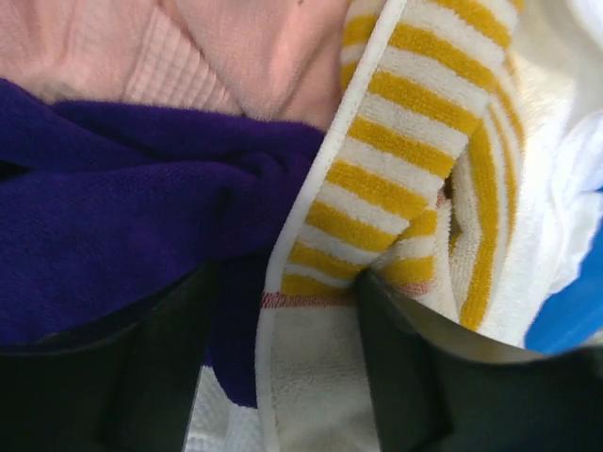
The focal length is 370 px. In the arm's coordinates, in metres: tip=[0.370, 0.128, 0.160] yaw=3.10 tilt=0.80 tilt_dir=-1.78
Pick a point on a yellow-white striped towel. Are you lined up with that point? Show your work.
Yellow-white striped towel: at (396, 169)
Where the gripper would land if it went straight down: (285, 272)
Offset right in the image ≈ 0.029 m
Offset up in the image ≈ 0.039 m
Image right, in the arm's axes = (cos(yaw), sin(yaw)) = (cos(3.10), sin(3.10)) = (-0.999, 0.042)
Image up, in the arm's axes = (-sin(yaw), cos(yaw)) = (-0.042, -0.999)
Move = offset right × image right + offset up × image up = 0.029 × (-0.999, 0.042) + 0.039 × (-0.042, -0.999) = (-0.031, -0.038) m
Goal = tip + move = (0.370, 0.128) + (-0.031, -0.038) = (0.339, 0.090) m
Length of the move = √((-0.031)² + (-0.038)²) = 0.049 m
Lined up (within 0.02 m)? 0.049 ≥ 0.02, so no
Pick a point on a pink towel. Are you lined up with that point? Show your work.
Pink towel: at (188, 47)
Where the gripper would land if it went straight down: (285, 272)
Offset right in the image ≈ -0.034 m
Offset up in the image ≈ 0.078 m
Image right, in the arm's axes = (cos(yaw), sin(yaw)) = (cos(3.10), sin(3.10)) = (-0.999, 0.042)
Image up, in the arm's axes = (-sin(yaw), cos(yaw)) = (-0.042, -0.999)
Move = offset right × image right + offset up × image up = -0.034 × (-0.999, 0.042) + 0.078 × (-0.042, -0.999) = (0.031, -0.079) m
Goal = tip + move = (0.370, 0.128) + (0.031, -0.079) = (0.401, 0.049) m
Length of the move = √(0.031² + (-0.079)²) = 0.085 m
Lined up (within 0.02 m)? 0.085 ≥ 0.02, so no
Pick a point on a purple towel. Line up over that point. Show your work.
Purple towel: at (122, 217)
Where the gripper would land if it went straight down: (285, 272)
Offset right in the image ≈ -0.058 m
Offset up in the image ≈ 0.024 m
Image right, in the arm's axes = (cos(yaw), sin(yaw)) = (cos(3.10), sin(3.10)) = (-0.999, 0.042)
Image up, in the arm's axes = (-sin(yaw), cos(yaw)) = (-0.042, -0.999)
Move = offset right × image right + offset up × image up = -0.058 × (-0.999, 0.042) + 0.024 × (-0.042, -0.999) = (0.057, -0.026) m
Goal = tip + move = (0.370, 0.128) + (0.057, -0.026) = (0.427, 0.102) m
Length of the move = √(0.057² + (-0.026)²) = 0.063 m
Lined up before the move (within 0.02 m)? 0.063 ≥ 0.02, so no
